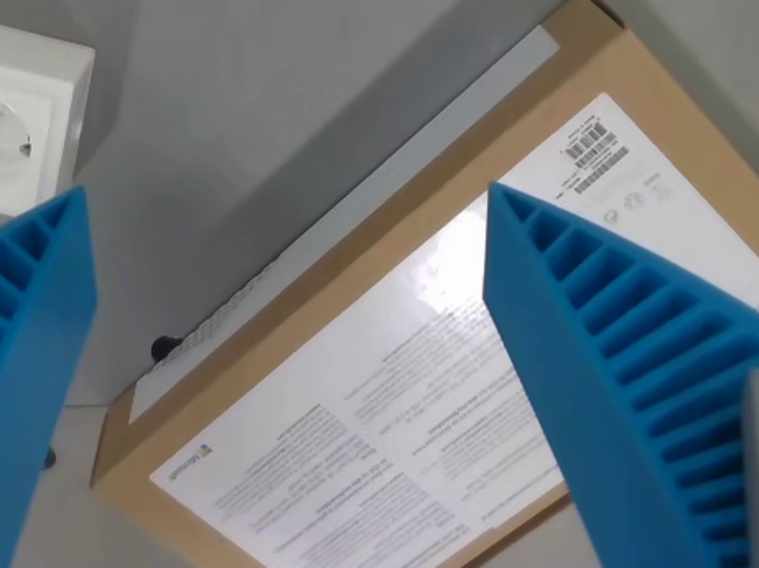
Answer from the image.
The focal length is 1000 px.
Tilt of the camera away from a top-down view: 30°
